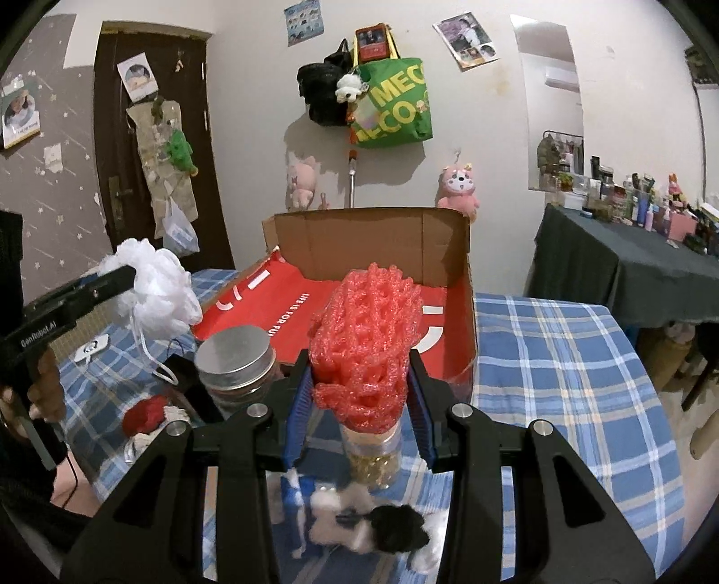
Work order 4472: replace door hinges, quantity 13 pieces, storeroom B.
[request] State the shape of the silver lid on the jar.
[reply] Round and flat
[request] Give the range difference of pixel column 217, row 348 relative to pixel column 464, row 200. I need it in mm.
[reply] -904 millimeters
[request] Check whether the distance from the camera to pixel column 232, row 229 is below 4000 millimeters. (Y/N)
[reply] Y
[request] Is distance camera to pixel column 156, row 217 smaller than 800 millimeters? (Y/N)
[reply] N
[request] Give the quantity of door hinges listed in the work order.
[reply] The work order lists 13 pieces.
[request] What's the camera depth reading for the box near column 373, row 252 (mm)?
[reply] 485 millimeters
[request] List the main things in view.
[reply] In view are two black grippers, a red bubble-wrapped item, a white bundle, a cardboard box, jars, a plaid cloth, plush toys, hanging bags, a mirror, a door and a cluttered side table.
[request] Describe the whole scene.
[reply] A black gripper holds something wrapped in red bubble wrap over a bed or table covered in blue plaid cloth, with an open cardboard box behind it. Another hand-held gripper on the left holds a crumpled white bundle. The room has pale walls with pictures, hanging bags and plush toys, a dark door, and a cluttered table on the right.
